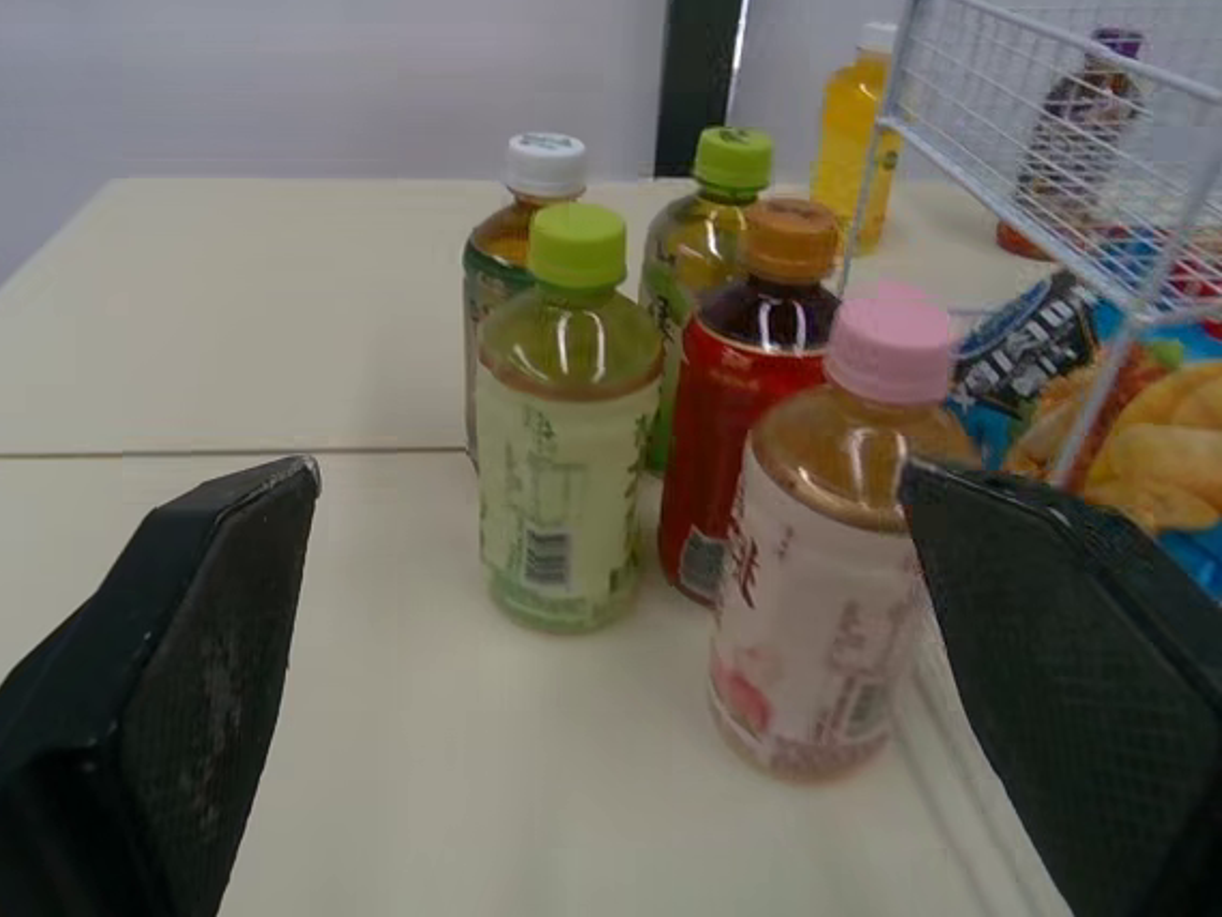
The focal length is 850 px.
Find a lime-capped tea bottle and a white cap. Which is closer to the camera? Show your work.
Lime-capped tea bottle: at (570, 357), depth ≈ 26.4 cm
White cap: at (546, 164), depth ≈ 30.9 cm
Compare the depths: 26.4 < 30.9
Closer: lime-capped tea bottle
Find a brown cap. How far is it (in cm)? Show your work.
Position in the image: (789, 245)
Edge pixels: (747, 233), (836, 247)
Apparent span = √((836 - 747)² + (247 - 233)²) = 90 px
Physical span ≈ 2.9 cm
Distance from the camera = focal length · physical span / apparent span = 850 · 2.9 / 90 = 27.4 cm
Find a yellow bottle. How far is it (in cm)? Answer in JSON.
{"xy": [857, 89], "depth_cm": 56.4}
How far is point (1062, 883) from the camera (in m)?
0.072
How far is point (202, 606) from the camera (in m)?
0.068
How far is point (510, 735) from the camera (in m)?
0.290
